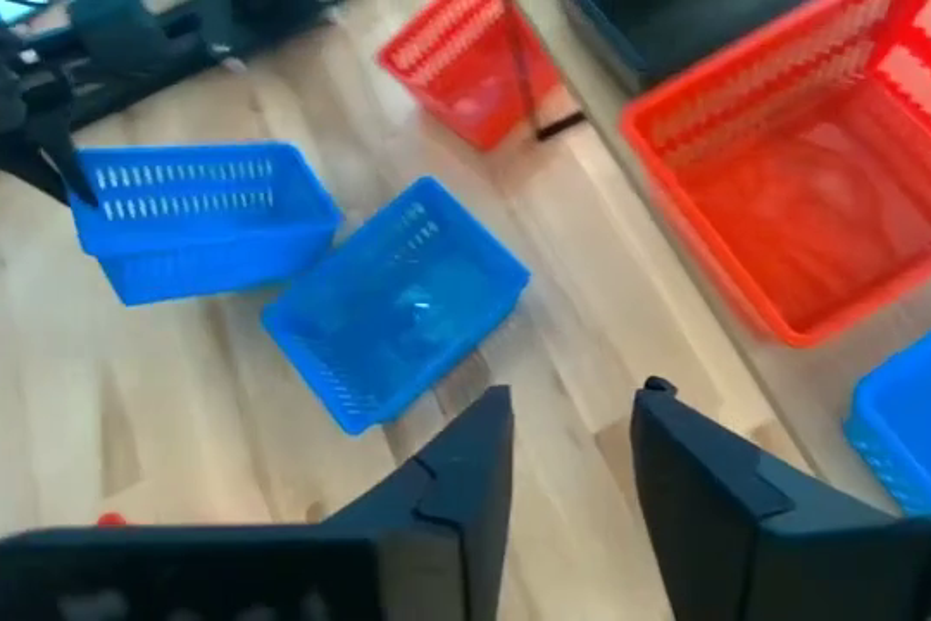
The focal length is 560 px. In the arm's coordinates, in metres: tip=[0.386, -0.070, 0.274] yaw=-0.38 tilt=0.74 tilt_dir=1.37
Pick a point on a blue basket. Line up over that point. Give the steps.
Blue basket: pixel (380, 319)
Going straight down, the gripper lands at: (606, 493)
Gap right in the picture ≈ -0.161 m
Gap up in the picture ≈ 0.124 m
Picture right, in the arm's axes = (cos(yaw), sin(yaw)) = (cos(-0.38), sin(-0.38)) = (0.929, -0.371)
Picture up, in the arm's axes = (-sin(yaw), cos(yaw)) = (0.371, 0.929)
Move = gap right · picture right + gap up · picture up = -0.161 · (0.929, -0.371) + 0.124 · (0.371, 0.929) = (-0.104, 0.175) m
Target = tip + move = (0.386, -0.070) + (-0.104, 0.175) = (0.282, 0.105) m
Length of the move = √((-0.104)² + 0.175²) = 0.204 m
Lined up before moving (within 0.02 m)? 0.204 ≥ 0.02, so no
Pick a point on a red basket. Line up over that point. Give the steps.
Red basket: pixel (847, 147)
Going straight down, the gripper lands at: (606, 493)
Gap right in the picture ≈ 0.123 m
Gap up in the picture ≈ 0.144 m
Picture right, in the arm's axes = (cos(yaw), sin(yaw)) = (cos(-0.38), sin(-0.38)) = (0.929, -0.371)
Picture up, in the arm's axes = (-sin(yaw), cos(yaw)) = (0.371, 0.929)
Move = gap right · picture right + gap up · picture up = 0.123 · (0.929, -0.371) + 0.144 · (0.371, 0.929) = (0.168, 0.088) m
Target = tip + move = (0.386, -0.070) + (0.168, 0.088) = (0.554, 0.018) m
Length of the move = √(0.168² + 0.088²) = 0.190 m
Lined up before moving (within 0.02 m)? 0.190 ≥ 0.02, so no
